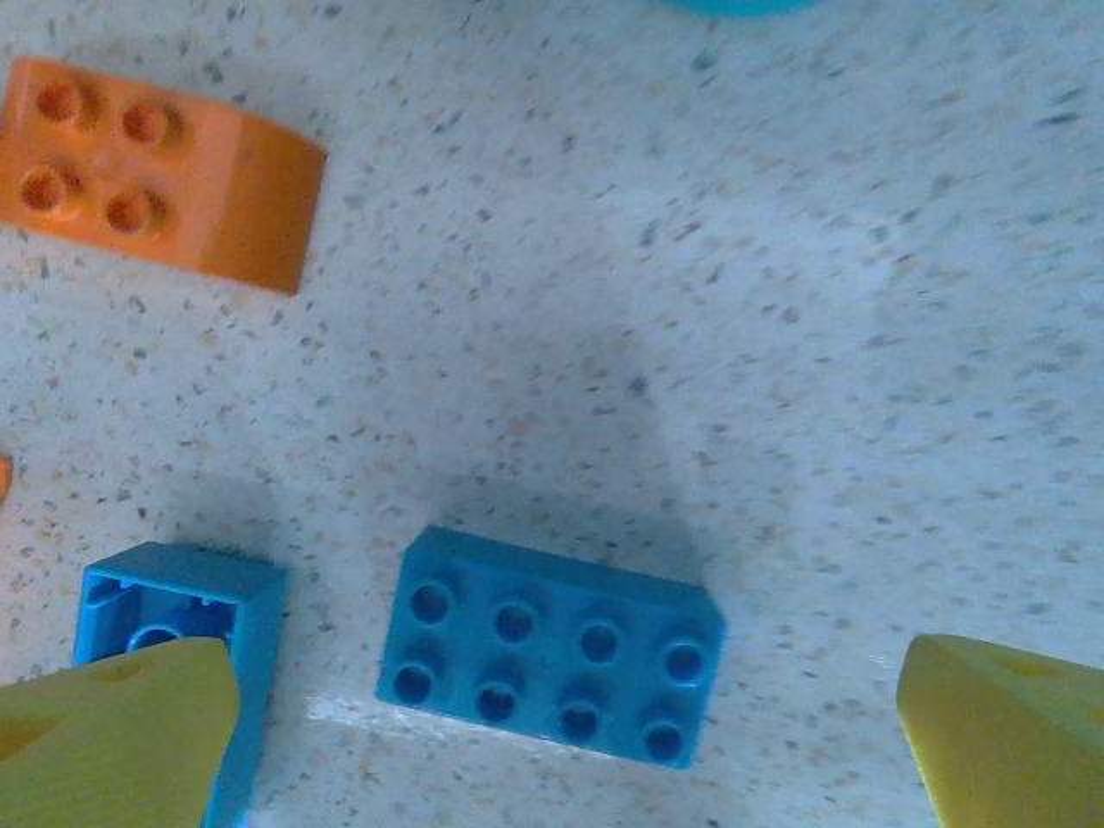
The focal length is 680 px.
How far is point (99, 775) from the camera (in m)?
0.068
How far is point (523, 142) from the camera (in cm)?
14.0
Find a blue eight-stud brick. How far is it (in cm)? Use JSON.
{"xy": [549, 647], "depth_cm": 12.9}
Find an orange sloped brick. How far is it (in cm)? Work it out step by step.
Pixel: (164, 173)
Opposite edges: (135, 258), (176, 92)
Span in pixels = sqrt((176 - 135)^2 + (258 - 92)^2) = 171 px
Real span: about 3.1 cm
Depth = focal length * real span / span in pixels = 680 * 3.1 / 171 = 12.3 cm
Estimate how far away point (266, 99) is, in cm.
14.1
